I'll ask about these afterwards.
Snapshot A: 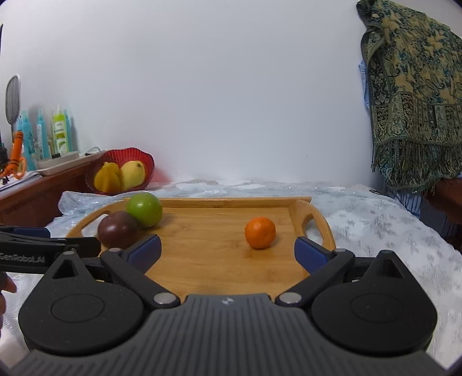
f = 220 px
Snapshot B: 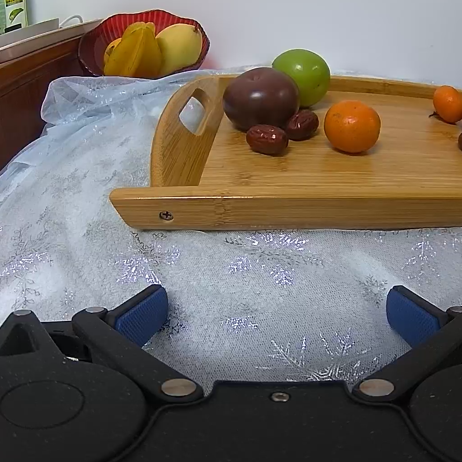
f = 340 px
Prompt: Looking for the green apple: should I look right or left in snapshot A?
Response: left

